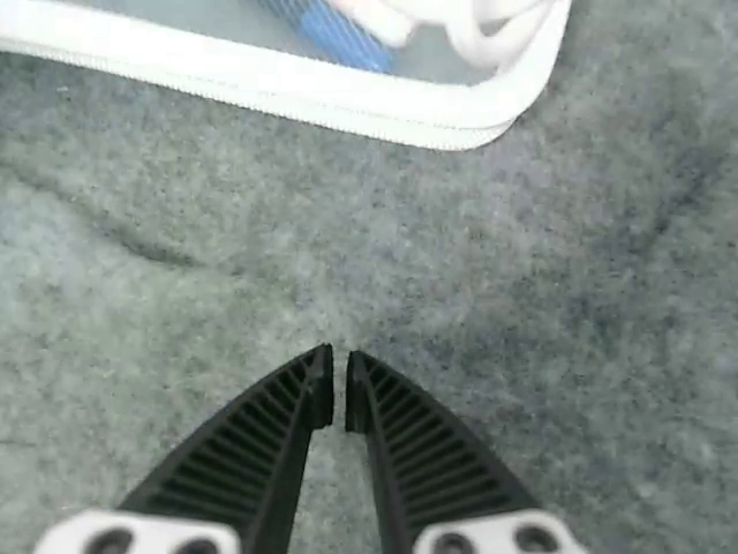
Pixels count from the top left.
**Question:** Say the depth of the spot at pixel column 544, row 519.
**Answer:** 7.5 cm

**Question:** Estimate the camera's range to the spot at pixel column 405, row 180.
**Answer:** 14.3 cm

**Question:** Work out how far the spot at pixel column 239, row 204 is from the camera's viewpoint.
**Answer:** 14.2 cm

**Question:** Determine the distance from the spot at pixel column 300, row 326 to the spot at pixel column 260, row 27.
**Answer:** 8.5 cm

